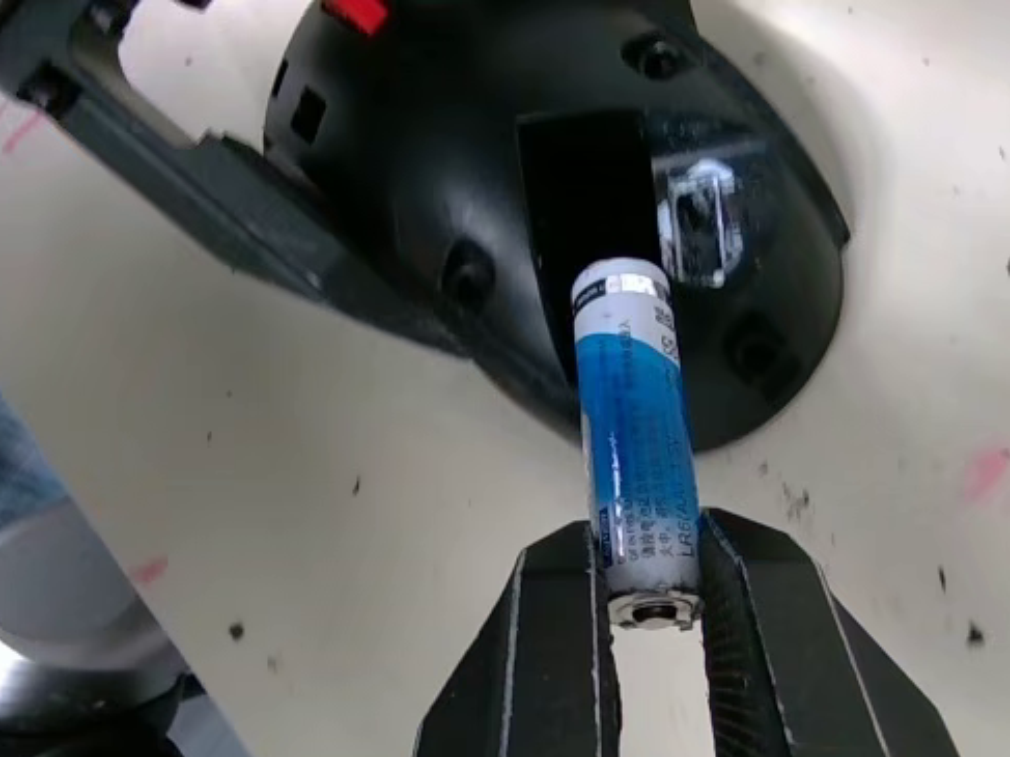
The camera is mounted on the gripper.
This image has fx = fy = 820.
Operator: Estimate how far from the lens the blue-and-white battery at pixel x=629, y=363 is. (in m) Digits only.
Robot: 0.107
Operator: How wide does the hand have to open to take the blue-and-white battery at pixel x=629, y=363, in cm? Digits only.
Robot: 1.3
